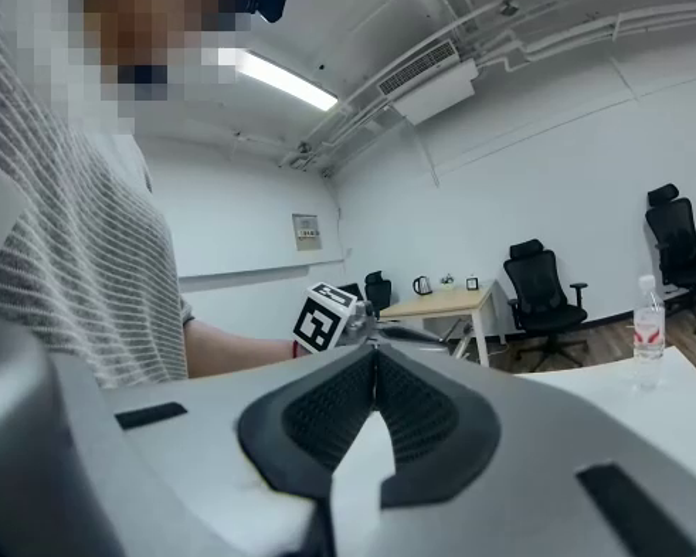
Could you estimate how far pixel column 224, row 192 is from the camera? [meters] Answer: It's about 2.35 meters away.
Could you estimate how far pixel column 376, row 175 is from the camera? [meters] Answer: It's about 2.95 meters away.
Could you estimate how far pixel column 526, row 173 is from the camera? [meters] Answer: It's about 1.60 meters away.
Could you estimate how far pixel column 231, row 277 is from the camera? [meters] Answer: It's about 2.39 meters away.
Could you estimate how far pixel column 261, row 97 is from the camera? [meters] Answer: It's about 1.84 meters away.
